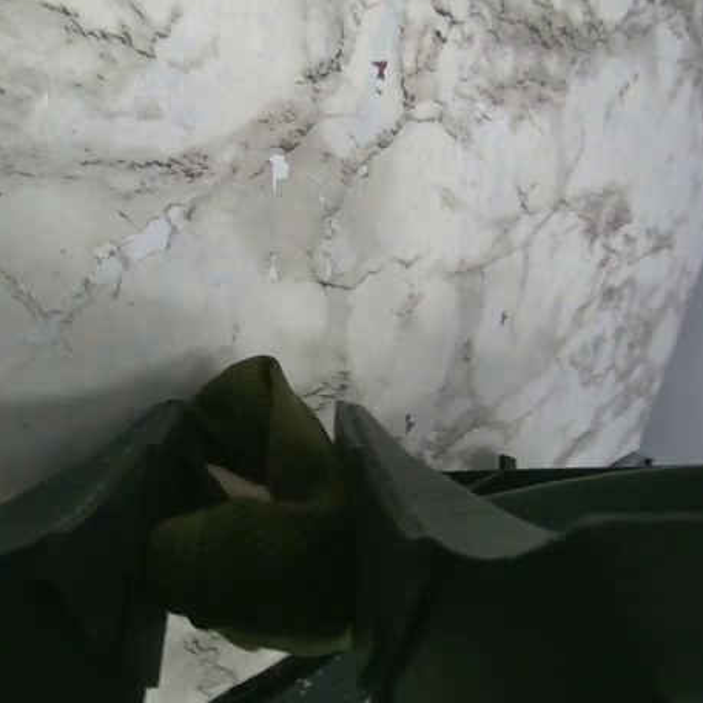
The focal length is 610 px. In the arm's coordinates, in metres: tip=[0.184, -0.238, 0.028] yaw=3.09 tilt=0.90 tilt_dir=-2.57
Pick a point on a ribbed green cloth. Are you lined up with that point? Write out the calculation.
Ribbed green cloth: pixel (256, 571)
Going straight down, the gripper lands at: (259, 417)
Error right in the image ≈ -0.032 m
Error up in the image ≈ -0.006 m
Image right, in the arm's axes = (cos(yaw), sin(yaw)) = (cos(3.09), sin(3.09)) = (-0.999, 0.052)
Image up, in the arm's axes = (-sin(yaw), cos(yaw)) = (-0.052, -0.999)
Move = error right × image right + error up × image up = -0.032 × (-0.999, 0.052) + (-0.006) × (-0.052, -0.999) = (0.032, 0.004) m
Target = tip + move = (0.184, -0.238) + (0.032, 0.004) = (0.216, -0.234) m
Length of the move = √(0.032² + 0.004²) = 0.032 m
Lined up (within 0.02 m)? 0.032 ≥ 0.02, so no
